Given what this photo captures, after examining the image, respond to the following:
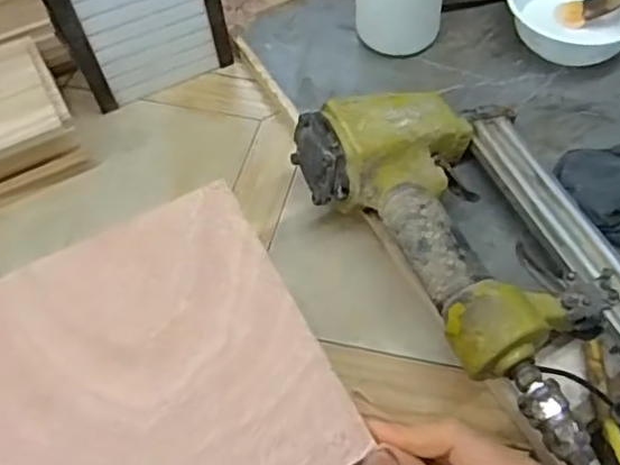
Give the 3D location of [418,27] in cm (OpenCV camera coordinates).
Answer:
(8.9, -16.8, 51.5)

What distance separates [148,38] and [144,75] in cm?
3.6

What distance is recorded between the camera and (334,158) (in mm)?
398

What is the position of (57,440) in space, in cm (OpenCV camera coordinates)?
(-10.5, 8.6, 30.6)

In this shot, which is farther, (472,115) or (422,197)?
(472,115)

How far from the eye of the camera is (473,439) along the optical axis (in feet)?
0.95

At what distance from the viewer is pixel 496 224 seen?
0.44 meters

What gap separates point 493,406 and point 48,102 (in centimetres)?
34.3

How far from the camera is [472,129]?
447mm

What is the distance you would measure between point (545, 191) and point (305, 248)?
167 millimetres

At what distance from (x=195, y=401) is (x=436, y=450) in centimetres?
10.9

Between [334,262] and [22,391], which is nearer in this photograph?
[22,391]

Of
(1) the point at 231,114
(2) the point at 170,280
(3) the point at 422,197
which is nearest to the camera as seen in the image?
(2) the point at 170,280

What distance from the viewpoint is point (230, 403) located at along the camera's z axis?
309 mm

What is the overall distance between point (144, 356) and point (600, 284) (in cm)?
25.9

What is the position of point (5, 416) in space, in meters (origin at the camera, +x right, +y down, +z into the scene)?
(-0.129, 0.077, 0.312)

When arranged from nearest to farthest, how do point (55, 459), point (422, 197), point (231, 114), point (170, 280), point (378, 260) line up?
point (55, 459) → point (170, 280) → point (422, 197) → point (378, 260) → point (231, 114)

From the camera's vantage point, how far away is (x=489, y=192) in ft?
1.49

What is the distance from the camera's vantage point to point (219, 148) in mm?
500

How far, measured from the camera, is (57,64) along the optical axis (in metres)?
0.52

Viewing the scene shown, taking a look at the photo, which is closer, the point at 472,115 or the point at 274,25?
the point at 472,115

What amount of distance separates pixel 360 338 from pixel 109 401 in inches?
6.13

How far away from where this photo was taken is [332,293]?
432 mm
